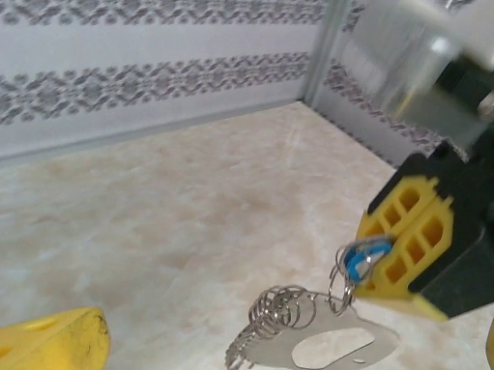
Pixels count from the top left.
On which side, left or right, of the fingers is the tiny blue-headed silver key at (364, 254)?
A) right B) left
A) right
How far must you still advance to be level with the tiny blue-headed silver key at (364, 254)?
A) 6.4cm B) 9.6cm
A) 6.4cm
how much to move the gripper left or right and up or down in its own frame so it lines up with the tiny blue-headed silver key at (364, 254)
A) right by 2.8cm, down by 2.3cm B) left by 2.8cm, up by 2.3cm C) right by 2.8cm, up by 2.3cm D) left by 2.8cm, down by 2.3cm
A) right by 2.8cm, down by 2.3cm
